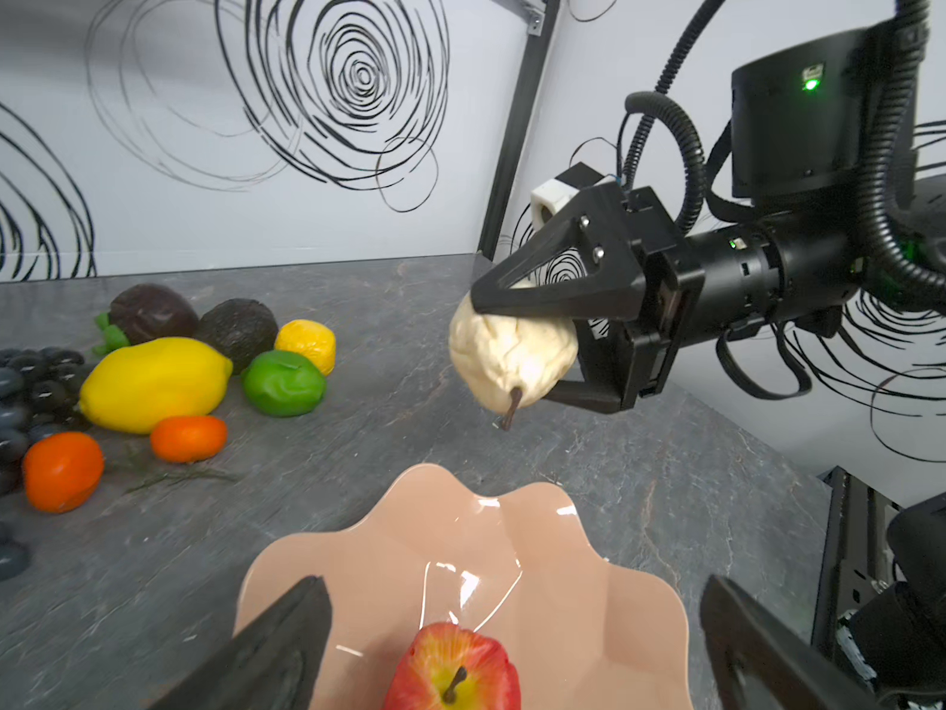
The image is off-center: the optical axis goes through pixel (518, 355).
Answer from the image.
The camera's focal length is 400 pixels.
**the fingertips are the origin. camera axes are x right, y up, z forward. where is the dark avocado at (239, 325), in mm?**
[-247, 84, 264]

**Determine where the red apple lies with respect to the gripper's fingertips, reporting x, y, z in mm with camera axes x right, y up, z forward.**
[-27, -79, 83]

